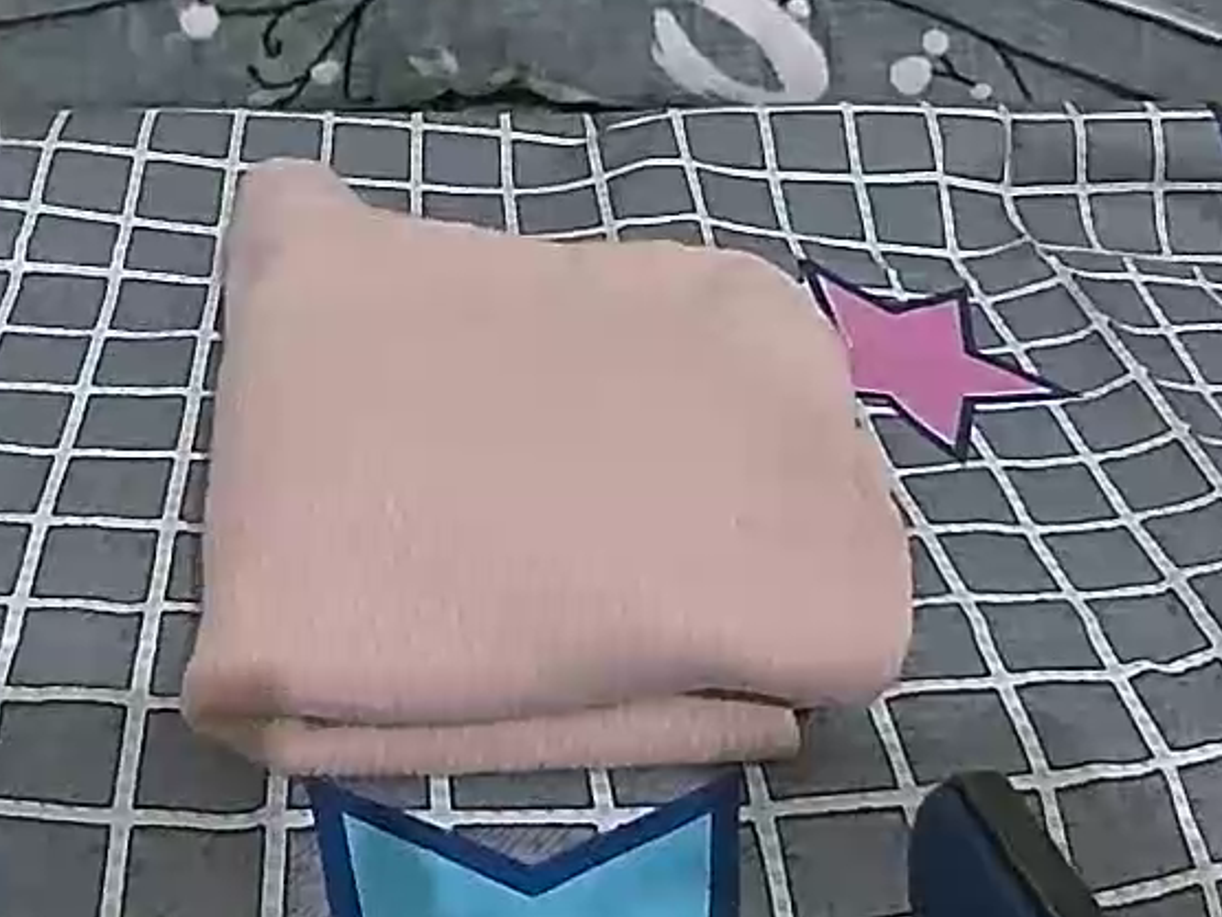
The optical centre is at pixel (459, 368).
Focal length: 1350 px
Query: quick one: x, y, z of the pink star from the camera in inches? axes x right, y down, z forward.
Result: (7.7, -1.2, 21.2)
